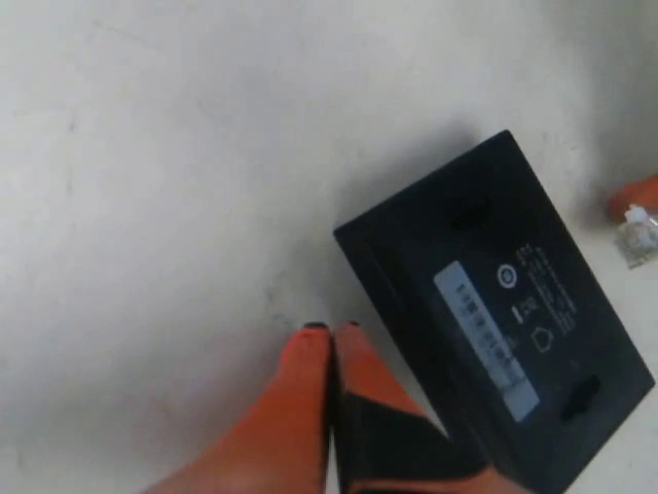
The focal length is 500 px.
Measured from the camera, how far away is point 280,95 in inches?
5.71

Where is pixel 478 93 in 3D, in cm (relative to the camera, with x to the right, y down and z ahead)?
(5.1, -4.5, 17.3)

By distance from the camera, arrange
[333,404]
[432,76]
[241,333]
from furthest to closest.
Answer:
1. [432,76]
2. [241,333]
3. [333,404]

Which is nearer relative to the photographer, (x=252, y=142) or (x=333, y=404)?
(x=333, y=404)

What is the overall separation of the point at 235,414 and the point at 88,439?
3.2 cm

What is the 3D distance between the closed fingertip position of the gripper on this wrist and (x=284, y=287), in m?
0.024

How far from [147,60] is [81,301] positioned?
6.3 centimetres

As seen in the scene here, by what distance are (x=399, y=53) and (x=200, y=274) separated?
0.312 ft

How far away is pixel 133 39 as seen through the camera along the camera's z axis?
5.24 inches

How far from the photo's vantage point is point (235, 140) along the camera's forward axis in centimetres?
13.7

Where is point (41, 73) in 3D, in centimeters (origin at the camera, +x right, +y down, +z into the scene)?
(-6.9, -3.6, 12.3)

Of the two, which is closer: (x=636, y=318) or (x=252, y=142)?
(x=252, y=142)

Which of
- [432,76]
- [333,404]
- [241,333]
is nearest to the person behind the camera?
[333,404]

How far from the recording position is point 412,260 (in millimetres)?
121

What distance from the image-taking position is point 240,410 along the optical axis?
0.401 feet

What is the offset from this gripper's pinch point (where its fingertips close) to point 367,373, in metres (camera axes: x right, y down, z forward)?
(0.006, -0.005, -0.028)

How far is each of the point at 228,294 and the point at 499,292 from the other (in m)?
0.068

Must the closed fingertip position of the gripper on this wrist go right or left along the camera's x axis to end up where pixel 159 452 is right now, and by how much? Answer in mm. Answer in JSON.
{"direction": "left", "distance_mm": 39}

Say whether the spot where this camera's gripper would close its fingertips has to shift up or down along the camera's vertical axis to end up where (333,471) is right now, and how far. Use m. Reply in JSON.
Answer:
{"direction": "down", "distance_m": 0.028}

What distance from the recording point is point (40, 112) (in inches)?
4.76

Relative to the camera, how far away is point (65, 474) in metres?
0.107

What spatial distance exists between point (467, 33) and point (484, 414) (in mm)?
126

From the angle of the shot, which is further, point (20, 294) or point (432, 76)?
point (432, 76)

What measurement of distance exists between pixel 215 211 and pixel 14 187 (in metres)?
0.045

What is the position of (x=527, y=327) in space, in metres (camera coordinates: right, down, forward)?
(0.051, 0.026, 0.130)

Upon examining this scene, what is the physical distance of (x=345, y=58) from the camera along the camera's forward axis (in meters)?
0.156

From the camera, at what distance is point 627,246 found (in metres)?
0.175
